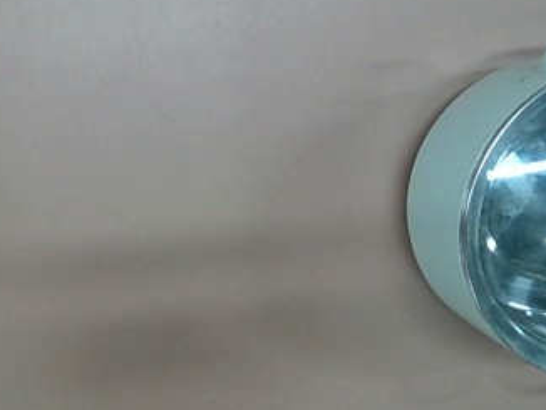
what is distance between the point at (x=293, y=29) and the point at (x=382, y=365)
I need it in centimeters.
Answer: roughly 32.0cm
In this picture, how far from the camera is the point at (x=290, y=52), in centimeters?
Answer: The depth is 57.1cm.
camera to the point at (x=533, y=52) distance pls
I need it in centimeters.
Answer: I'd say 59.9cm.
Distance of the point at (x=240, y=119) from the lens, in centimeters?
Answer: Looks like 57.4cm.
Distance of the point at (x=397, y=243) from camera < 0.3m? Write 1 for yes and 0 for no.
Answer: 0
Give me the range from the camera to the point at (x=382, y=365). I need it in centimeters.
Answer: It's 63.0cm away.
